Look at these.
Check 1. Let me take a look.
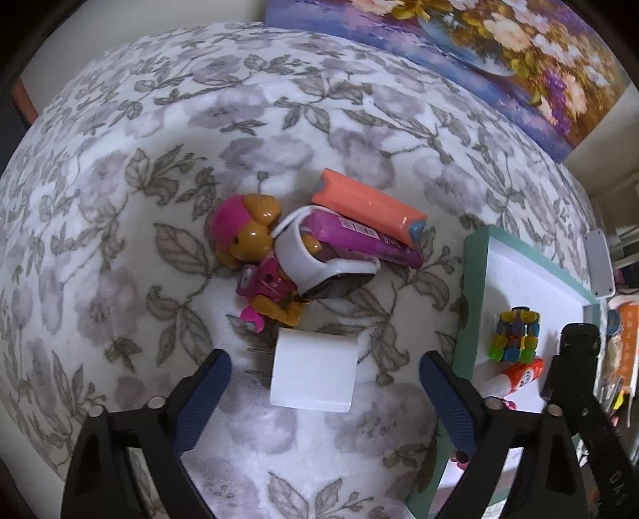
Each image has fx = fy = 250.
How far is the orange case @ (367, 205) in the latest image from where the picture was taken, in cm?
approx. 13.0 cm
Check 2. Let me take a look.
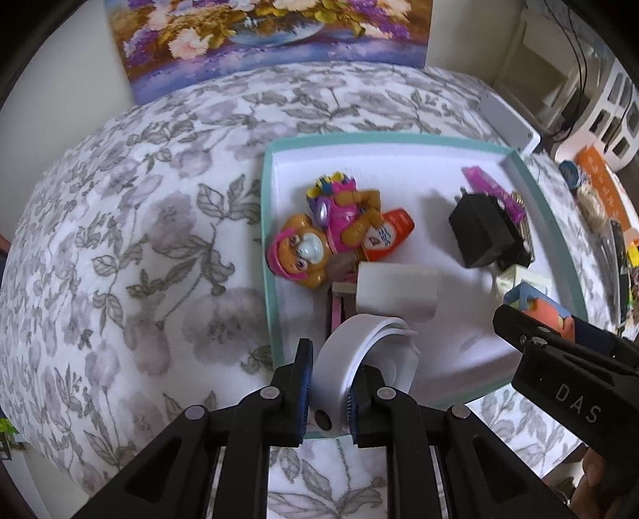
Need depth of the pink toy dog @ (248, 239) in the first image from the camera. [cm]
approx. 11.8 cm
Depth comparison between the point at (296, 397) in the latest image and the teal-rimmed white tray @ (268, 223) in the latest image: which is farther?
the teal-rimmed white tray @ (268, 223) in the latest image
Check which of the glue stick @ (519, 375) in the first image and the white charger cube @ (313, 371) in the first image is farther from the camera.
the glue stick
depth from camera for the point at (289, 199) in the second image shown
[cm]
approx. 19.9 cm
